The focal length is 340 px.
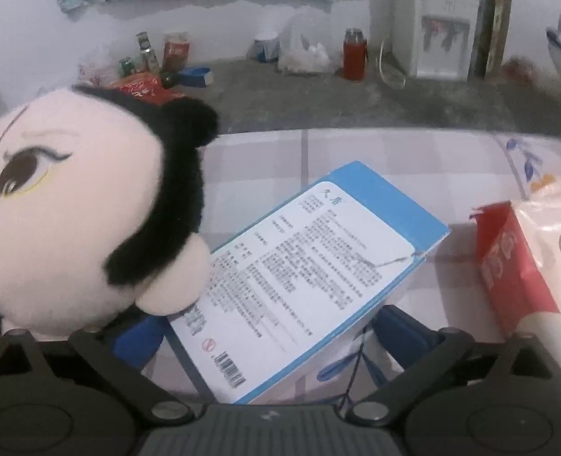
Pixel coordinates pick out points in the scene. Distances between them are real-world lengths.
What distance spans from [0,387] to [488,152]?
0.960ft

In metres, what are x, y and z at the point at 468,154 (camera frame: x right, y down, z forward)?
(0.139, -0.056, 0.222)

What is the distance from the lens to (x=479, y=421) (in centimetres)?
4.8

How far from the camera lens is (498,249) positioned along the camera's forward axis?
15.1 centimetres

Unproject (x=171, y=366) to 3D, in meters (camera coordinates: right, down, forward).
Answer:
(-0.055, 0.070, 0.157)

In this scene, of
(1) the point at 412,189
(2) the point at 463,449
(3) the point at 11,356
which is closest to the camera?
(2) the point at 463,449

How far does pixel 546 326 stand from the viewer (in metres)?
0.112

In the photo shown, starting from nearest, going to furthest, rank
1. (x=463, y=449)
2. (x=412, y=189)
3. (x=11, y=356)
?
(x=463, y=449)
(x=11, y=356)
(x=412, y=189)

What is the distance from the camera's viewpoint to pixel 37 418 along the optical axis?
4.4 centimetres

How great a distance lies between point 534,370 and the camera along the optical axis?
0.065 metres

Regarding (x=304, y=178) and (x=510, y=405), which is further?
(x=304, y=178)

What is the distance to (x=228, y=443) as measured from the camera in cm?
4.8

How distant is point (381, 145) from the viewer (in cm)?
23.8

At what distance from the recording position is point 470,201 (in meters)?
0.198

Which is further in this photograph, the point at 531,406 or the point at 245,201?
the point at 245,201

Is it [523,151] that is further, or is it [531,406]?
[523,151]

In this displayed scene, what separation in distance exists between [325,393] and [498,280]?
0.349 ft

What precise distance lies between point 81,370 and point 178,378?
8.8 cm

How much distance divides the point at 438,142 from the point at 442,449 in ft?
0.765

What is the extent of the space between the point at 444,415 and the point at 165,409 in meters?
0.054

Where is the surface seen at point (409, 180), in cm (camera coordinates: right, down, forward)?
(8.6, -3.2, 21.5)

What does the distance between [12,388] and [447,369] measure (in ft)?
0.329

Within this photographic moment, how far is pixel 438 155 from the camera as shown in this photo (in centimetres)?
22.5
